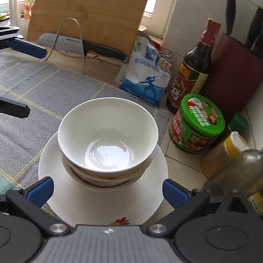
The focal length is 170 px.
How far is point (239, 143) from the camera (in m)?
0.233
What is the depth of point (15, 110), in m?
0.144
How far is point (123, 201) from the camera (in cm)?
23.0
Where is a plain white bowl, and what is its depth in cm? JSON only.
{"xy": [109, 135], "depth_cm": 22.4}
